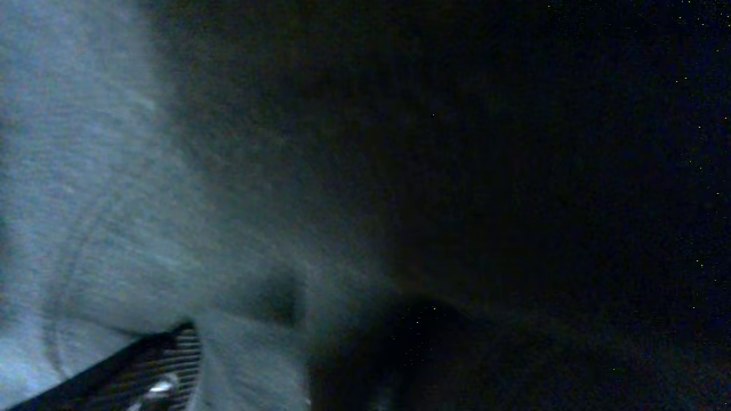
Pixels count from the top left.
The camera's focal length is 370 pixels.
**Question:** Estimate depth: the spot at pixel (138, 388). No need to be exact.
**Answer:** About 0.07 m.

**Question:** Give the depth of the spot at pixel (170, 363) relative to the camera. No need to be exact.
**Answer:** About 0.08 m.

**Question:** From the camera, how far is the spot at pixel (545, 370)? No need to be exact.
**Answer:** About 0.08 m.

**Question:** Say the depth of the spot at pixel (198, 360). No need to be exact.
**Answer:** About 0.09 m.

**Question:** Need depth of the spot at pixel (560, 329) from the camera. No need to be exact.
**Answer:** About 0.09 m.

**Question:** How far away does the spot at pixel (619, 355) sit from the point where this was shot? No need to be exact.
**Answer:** About 0.08 m.

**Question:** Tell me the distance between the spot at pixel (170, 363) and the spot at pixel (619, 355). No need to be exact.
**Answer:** About 0.10 m.

